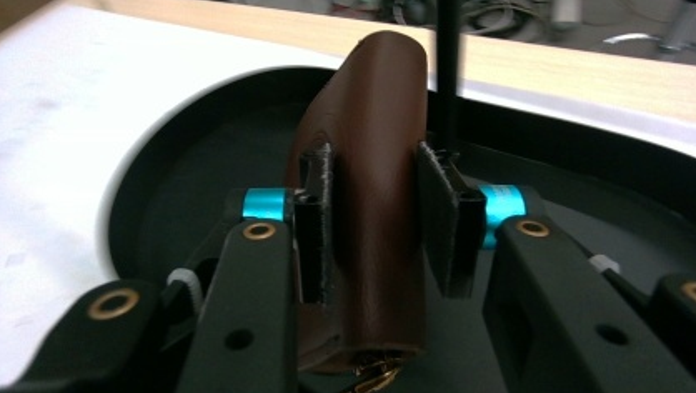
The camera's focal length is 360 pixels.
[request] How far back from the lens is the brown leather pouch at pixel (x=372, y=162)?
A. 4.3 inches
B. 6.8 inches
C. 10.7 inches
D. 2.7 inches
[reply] A
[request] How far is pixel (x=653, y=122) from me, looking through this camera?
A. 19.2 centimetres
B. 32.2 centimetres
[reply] A
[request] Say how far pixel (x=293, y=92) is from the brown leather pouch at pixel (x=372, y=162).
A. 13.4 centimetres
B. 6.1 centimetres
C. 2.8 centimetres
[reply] A
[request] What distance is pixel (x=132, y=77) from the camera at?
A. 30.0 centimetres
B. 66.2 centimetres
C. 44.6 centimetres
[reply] A
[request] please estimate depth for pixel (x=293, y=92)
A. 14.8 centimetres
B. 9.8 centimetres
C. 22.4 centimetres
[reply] C
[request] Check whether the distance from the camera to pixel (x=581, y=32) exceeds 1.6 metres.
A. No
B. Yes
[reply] A
